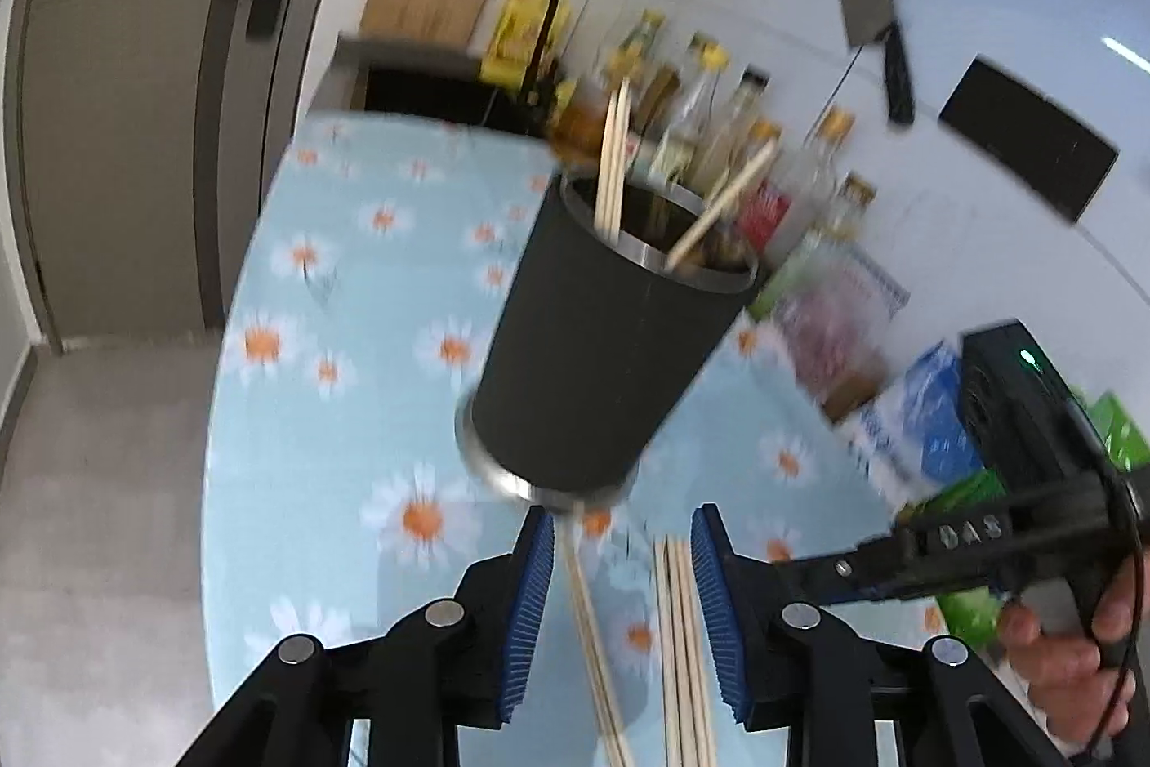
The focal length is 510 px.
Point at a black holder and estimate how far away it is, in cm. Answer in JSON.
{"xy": [603, 336], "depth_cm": 20.3}
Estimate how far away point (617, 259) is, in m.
0.181
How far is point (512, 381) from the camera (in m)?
0.238
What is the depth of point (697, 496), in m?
0.333
